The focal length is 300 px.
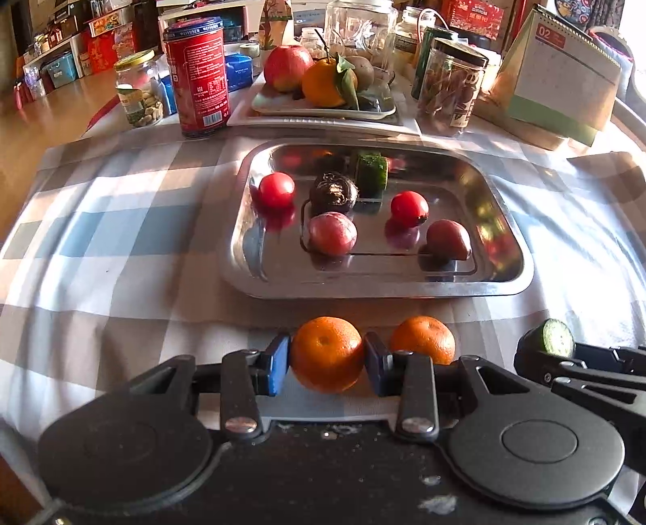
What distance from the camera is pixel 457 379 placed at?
86 mm

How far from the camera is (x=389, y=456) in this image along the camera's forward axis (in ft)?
0.168

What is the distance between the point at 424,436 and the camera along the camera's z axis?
0.180 feet

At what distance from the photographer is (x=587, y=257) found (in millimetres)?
269

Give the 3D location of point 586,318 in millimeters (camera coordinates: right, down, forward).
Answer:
(258, 54, 219)

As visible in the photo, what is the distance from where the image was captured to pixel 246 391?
0.073 meters

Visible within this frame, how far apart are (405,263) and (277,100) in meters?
0.291

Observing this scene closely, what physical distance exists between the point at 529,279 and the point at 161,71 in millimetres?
558

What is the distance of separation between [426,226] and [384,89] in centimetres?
25.9

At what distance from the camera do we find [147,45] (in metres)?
1.668

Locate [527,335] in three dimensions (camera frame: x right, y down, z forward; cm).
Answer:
(12.3, 4.4, 15.6)

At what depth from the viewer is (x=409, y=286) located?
0.192m

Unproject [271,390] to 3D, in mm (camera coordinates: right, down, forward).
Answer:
(-20, 43, 97)

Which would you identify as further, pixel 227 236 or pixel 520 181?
pixel 520 181

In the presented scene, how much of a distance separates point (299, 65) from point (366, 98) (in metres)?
0.105

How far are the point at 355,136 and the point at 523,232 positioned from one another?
0.229 meters

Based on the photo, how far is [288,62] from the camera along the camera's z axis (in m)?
0.339

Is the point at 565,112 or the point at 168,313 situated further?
the point at 565,112

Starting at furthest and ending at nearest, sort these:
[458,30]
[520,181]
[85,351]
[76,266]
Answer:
1. [458,30]
2. [520,181]
3. [76,266]
4. [85,351]

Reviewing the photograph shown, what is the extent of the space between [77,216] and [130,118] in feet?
0.627

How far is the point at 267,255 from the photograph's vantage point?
0.784 ft

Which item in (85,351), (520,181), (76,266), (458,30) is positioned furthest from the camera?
(458,30)

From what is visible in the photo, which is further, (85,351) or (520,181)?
(520,181)
